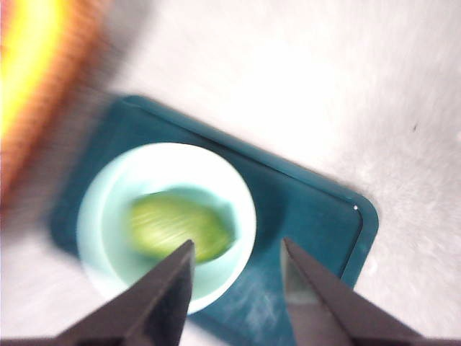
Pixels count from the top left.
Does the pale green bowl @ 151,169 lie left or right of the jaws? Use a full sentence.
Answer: In this image, the pale green bowl @ 151,169 sits on the gripper's left.
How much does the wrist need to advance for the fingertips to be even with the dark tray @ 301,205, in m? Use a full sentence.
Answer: Ignoring sideways offset, the dark tray @ 301,205 is ahead of the fingertips along the tool axis by 0.146 m.
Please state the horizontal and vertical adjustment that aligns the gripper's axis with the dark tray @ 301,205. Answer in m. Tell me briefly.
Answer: Move 0.056 m to the right and 0.056 m down.
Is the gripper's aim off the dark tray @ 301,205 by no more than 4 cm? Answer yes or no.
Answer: No.
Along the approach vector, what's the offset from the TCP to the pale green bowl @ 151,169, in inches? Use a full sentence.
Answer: In the pointing direction, the distance still to close between the jaws and the pale green bowl @ 151,169 is 5.4 in.
